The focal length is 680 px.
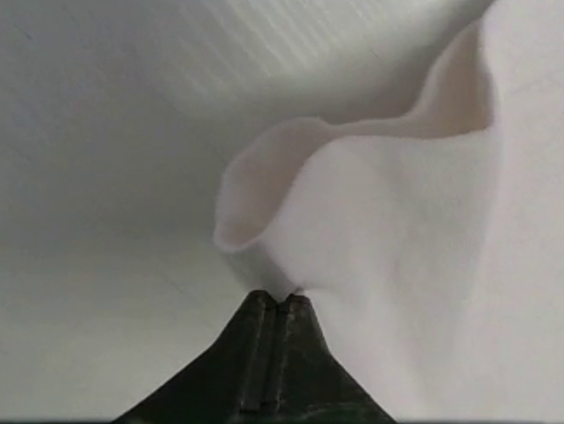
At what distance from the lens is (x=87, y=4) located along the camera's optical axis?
13.9 centimetres

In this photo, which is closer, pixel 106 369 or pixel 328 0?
pixel 328 0

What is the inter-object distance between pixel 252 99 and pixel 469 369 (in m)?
0.114

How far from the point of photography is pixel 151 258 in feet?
0.580

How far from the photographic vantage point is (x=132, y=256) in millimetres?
176

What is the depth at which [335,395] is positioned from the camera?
0.088 m

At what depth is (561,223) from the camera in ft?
0.588

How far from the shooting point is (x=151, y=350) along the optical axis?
19.6cm

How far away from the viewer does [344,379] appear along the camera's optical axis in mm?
94

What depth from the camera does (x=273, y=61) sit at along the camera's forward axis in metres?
0.148

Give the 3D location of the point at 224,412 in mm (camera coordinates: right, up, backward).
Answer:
(-7, -24, -83)

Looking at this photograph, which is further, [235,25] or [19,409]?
[19,409]

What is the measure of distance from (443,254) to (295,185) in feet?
0.157

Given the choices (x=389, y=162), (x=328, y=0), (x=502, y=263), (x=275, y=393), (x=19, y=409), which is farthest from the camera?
(x=19, y=409)

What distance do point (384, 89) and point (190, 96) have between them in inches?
1.71

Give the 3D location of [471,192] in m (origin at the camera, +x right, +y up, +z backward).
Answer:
(0.048, 0.005, -0.170)

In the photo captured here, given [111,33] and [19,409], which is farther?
[19,409]

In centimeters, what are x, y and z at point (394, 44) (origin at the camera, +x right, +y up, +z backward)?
(2.5, 3.6, -14.8)

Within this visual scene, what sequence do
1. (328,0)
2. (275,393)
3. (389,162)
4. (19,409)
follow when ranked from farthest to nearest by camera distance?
(19,409) > (389,162) > (328,0) > (275,393)

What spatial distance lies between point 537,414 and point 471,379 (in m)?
0.033

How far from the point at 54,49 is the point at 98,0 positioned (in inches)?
0.57

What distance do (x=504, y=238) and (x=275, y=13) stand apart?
0.087m

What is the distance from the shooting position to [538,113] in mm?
160
